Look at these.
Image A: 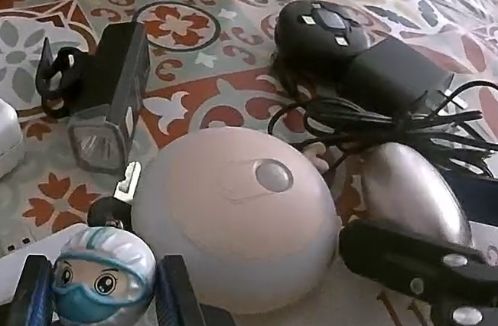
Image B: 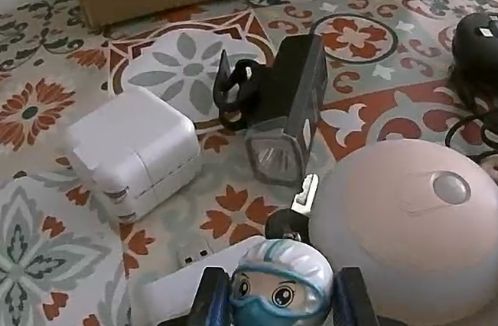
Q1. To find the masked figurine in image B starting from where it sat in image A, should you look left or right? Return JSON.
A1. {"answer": "right"}

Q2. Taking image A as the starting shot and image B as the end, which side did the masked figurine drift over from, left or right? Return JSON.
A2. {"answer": "left"}

